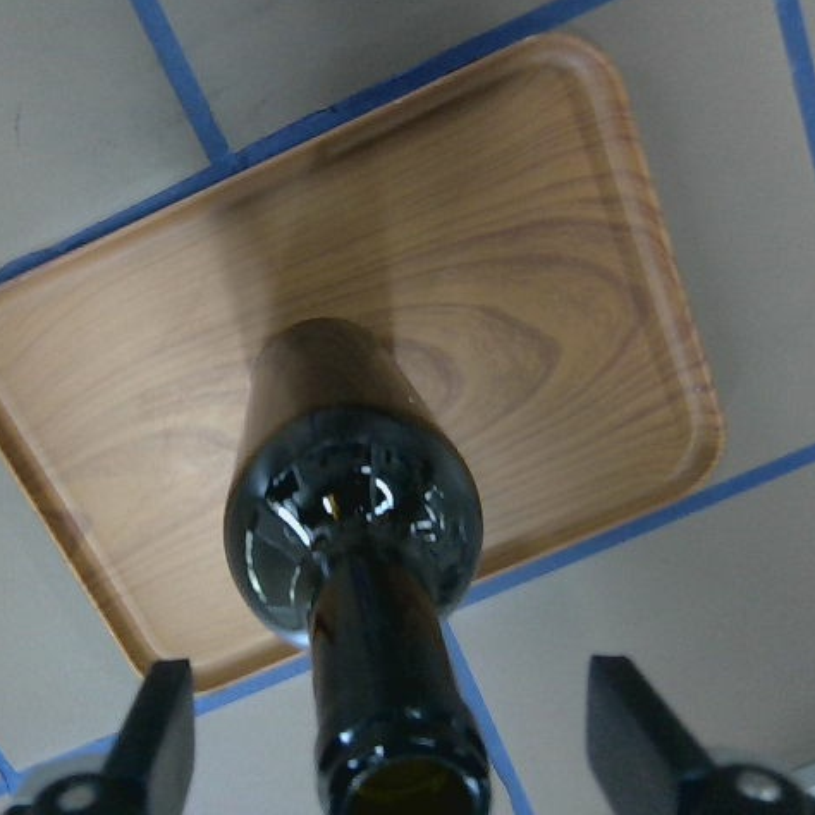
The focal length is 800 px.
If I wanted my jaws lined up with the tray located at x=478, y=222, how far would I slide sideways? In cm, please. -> Around 5cm to the right.
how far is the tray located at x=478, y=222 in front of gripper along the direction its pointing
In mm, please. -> About 200mm, forward only.
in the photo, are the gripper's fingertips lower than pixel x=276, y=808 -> No.
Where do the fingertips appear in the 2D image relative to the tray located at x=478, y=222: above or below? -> The fingertips appear below the tray located at x=478, y=222 in the 2D image.
